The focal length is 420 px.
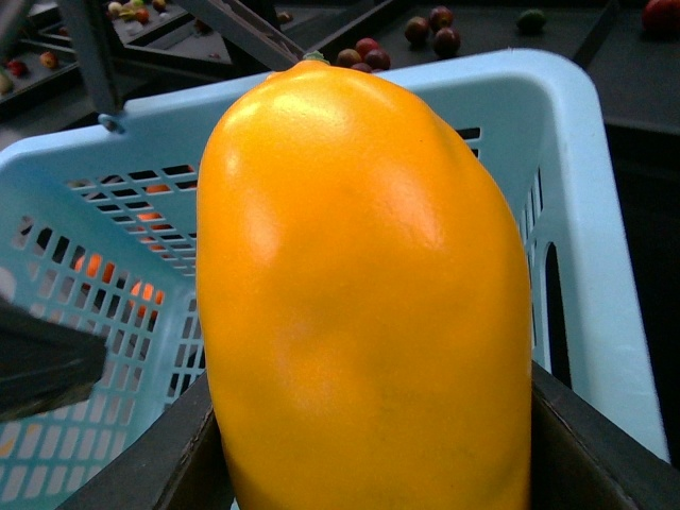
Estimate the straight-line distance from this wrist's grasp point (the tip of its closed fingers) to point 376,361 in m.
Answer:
0.040

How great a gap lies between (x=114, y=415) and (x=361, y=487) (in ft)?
1.174

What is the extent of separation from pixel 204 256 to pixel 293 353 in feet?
0.074

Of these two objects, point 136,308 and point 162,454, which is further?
point 136,308

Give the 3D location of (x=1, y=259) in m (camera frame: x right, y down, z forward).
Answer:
(-0.227, 0.000, 0.281)

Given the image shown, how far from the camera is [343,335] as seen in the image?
0.062 m

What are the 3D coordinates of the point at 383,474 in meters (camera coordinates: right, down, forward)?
(0.006, 0.031, 0.061)

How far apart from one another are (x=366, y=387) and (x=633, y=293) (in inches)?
4.37

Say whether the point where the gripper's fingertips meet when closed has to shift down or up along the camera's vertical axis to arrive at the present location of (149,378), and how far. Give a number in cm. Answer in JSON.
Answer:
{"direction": "down", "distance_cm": 8.5}

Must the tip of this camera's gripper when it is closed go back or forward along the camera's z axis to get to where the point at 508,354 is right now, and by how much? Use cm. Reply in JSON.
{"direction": "back", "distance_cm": 3.4}

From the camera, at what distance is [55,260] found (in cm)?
32.4

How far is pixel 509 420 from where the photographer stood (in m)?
0.067

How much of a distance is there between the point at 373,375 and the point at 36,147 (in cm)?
31.4

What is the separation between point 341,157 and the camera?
0.210ft

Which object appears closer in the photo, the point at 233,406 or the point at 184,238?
the point at 233,406

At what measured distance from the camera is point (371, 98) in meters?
0.069

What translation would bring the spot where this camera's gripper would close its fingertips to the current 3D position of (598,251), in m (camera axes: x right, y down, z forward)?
(0.078, -0.025, 0.039)

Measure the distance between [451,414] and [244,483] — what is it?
0.036 metres

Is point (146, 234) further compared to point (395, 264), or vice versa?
point (146, 234)

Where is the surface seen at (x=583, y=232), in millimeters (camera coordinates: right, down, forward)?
(83, -10, 144)

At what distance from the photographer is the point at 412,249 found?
0.203 feet

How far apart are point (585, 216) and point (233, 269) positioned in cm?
13.2

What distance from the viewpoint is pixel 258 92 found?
74mm

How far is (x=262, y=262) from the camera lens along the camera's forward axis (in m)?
0.063

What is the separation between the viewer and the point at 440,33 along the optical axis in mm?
1161
